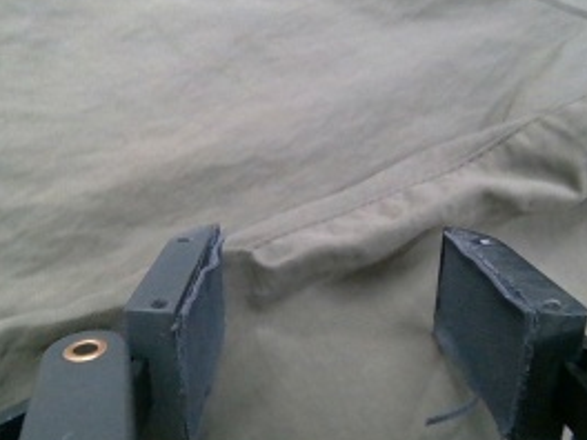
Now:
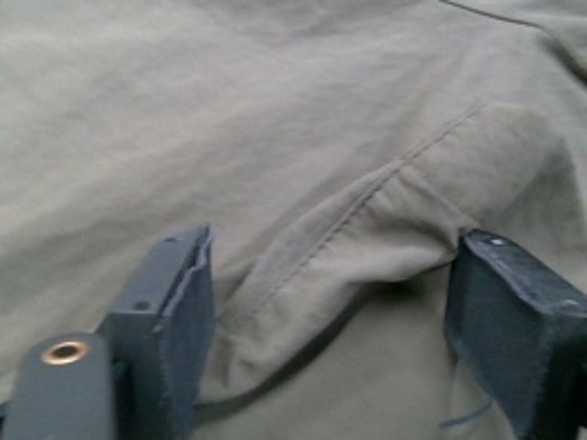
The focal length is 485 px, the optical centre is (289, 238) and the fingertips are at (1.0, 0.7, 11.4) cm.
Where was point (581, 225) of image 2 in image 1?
out of view
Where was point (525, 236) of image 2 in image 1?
out of view
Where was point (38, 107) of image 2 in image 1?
[183, 60]
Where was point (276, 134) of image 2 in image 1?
[394, 99]
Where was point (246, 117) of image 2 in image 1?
[367, 83]
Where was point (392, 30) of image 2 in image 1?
[493, 19]
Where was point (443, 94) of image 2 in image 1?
[542, 79]
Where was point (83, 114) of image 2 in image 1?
[223, 69]
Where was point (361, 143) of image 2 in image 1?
[463, 115]
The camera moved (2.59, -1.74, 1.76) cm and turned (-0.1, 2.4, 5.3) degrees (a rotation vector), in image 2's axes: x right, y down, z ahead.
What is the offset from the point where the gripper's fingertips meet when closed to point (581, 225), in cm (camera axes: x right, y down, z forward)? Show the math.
Same point in image 1: out of view, so can't triangulate
Depth ≈ 12.3 cm
Right of the camera = (x − centre x) × depth ÷ focal length = (581 − 289) × 12.3 ÷ 485 = 7.4 cm
Down from the camera = (y − centre y) × depth ÷ focal length = (225 − 238) × 12.3 ÷ 485 = -0.3 cm
From the fingertips = (right, down, depth) − fingertips = (7.4, -0.3, 12.3) − (1.0, 0.7, 11.4) = (6.4, -1.0, 0.9) cm
Between the fingers? no
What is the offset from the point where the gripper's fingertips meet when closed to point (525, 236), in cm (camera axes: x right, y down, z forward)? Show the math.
Same point in image 1: out of view, so can't triangulate
Depth ≈ 12.0 cm
Right of the camera = (x − centre x) × depth ÷ focal length = (525 − 289) × 12.0 ÷ 485 = 5.8 cm
Down from the camera = (y − centre y) × depth ÷ focal length = (236 − 238) × 12.0 ÷ 485 = 0.0 cm
From the fingertips = (right, down, depth) − fingertips = (5.8, 0.0, 12.0) − (1.0, 0.7, 11.4) = (4.8, -0.7, 0.6) cm
Between the fingers? maybe
